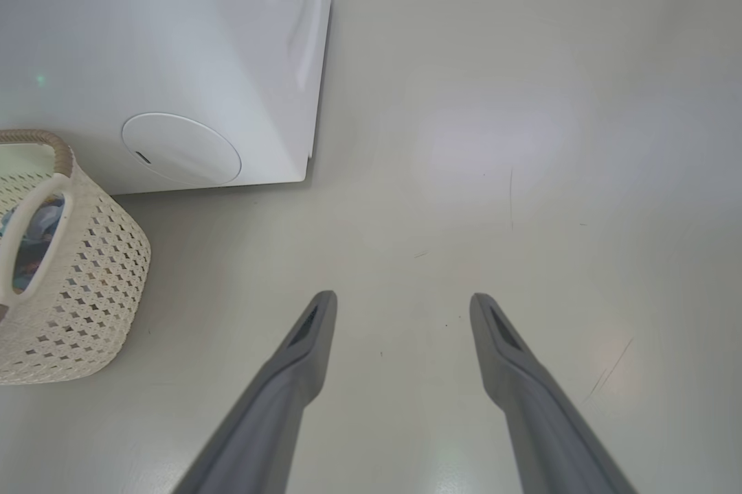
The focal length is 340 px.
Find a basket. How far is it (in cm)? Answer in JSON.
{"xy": [45, 337], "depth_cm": 24.8}
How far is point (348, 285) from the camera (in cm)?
33.2
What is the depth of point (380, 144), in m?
0.409
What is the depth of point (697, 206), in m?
0.334
